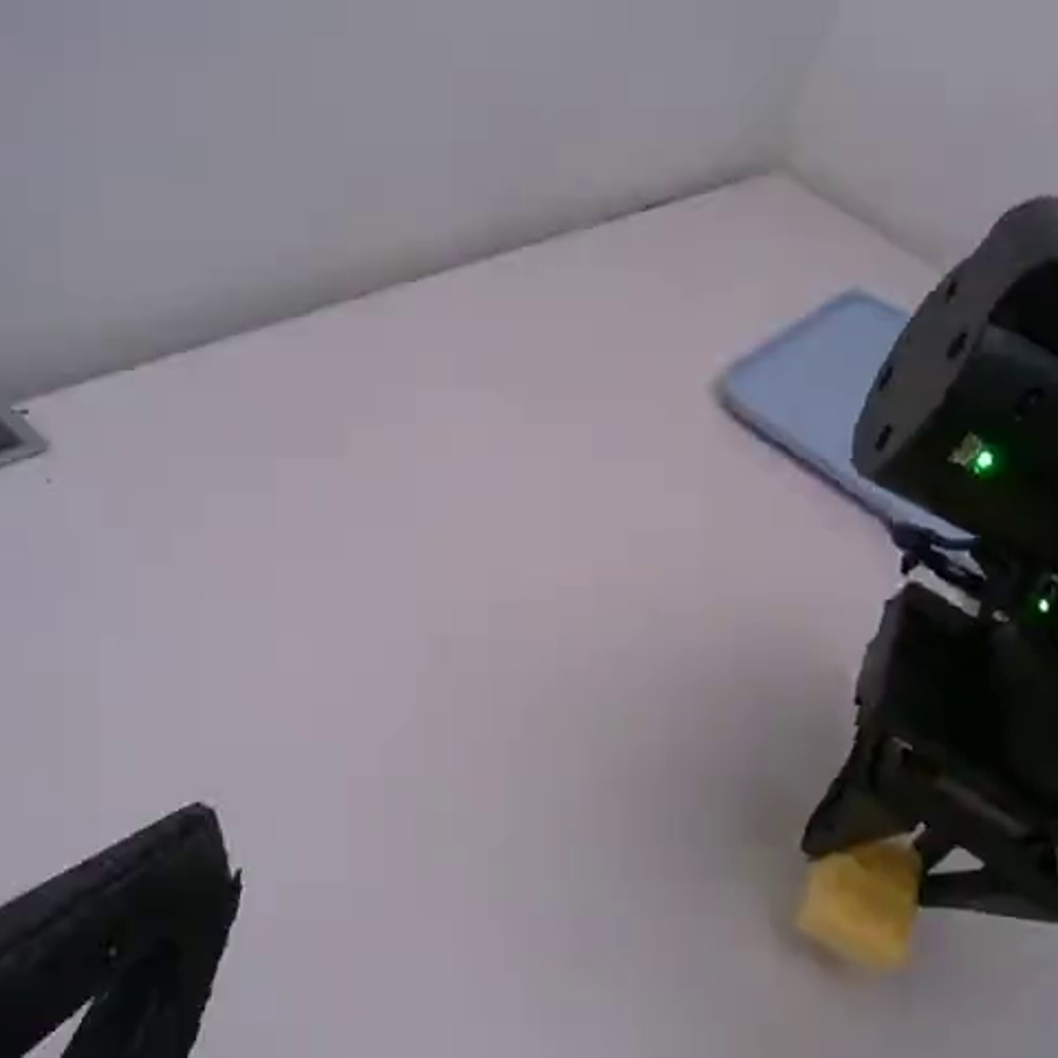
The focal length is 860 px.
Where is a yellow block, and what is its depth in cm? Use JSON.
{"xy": [860, 891], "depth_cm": 29.8}
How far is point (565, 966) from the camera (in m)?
0.281
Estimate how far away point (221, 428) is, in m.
0.393
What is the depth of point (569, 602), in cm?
39.3
